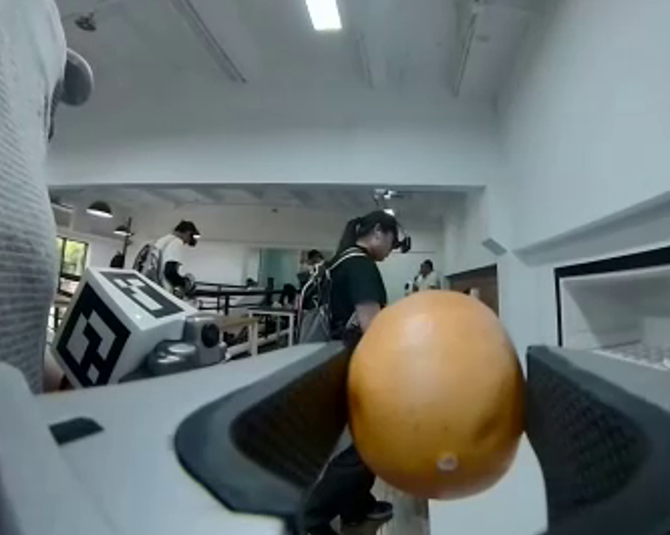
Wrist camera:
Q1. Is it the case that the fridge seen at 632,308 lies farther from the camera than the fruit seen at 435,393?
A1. yes

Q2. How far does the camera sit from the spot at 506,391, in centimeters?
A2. 8.2

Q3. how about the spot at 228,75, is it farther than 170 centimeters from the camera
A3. yes

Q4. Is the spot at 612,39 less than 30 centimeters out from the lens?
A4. no

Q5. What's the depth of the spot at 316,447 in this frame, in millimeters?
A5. 89

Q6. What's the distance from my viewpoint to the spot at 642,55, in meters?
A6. 0.523

